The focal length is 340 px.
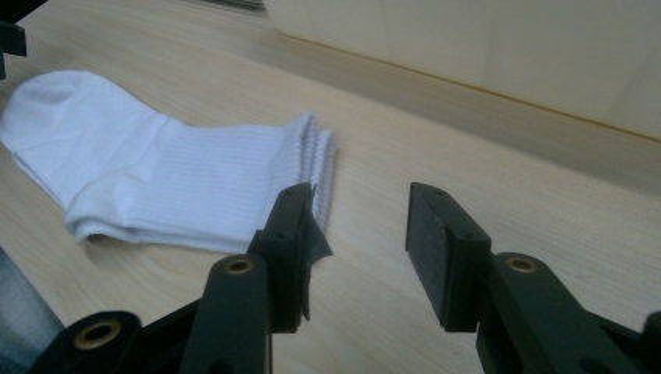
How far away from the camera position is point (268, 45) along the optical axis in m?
0.252

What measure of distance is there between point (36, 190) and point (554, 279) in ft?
0.966

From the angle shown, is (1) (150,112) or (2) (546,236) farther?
(1) (150,112)

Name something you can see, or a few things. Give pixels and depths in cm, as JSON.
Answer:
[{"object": "ribbed cuff", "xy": [234, 179], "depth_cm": 19.1}]

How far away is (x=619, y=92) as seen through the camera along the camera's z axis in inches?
5.61

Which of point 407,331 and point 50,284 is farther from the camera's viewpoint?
point 50,284

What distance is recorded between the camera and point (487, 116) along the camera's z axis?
17.9cm

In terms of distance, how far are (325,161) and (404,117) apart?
52mm

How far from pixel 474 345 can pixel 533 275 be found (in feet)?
0.264

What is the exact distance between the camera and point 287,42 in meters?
0.249

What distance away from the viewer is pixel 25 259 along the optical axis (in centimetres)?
20.2

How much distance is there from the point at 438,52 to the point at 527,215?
0.310ft

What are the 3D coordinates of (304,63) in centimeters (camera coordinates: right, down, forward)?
(-1.7, -8.5, 23.4)

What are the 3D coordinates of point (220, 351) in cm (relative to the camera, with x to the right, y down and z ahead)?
(-1.6, 2.4, 4.9)

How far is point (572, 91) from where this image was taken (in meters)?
0.154

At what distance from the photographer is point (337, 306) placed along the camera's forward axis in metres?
0.148

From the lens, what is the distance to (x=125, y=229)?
7.40 inches

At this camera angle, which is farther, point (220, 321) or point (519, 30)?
point (519, 30)
